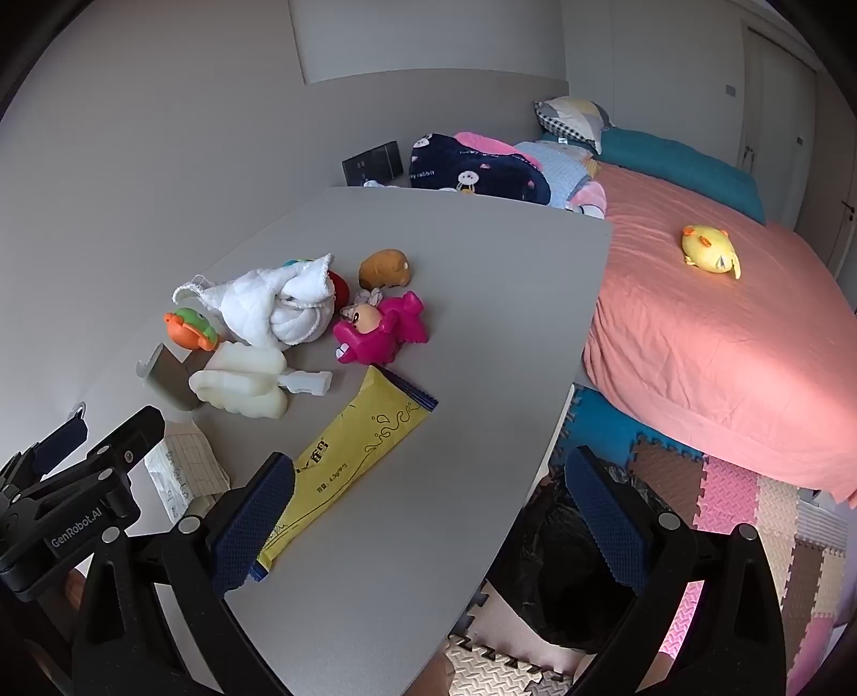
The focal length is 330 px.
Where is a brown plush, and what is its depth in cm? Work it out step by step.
Location: (388, 266)
Edges: (358, 272), (409, 265)
Size in pixels = √((409 - 358)² + (272 - 265)²) = 51 px
Actual size ≈ 4.4 cm
Depth = focal length · actual size / size in pixels = 330 · 4.4 / 51 = 28.5 cm
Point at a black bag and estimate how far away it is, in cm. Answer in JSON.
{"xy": [549, 571], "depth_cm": 55.2}
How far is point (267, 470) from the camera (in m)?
0.09
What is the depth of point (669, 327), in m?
0.64
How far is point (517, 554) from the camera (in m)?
0.56
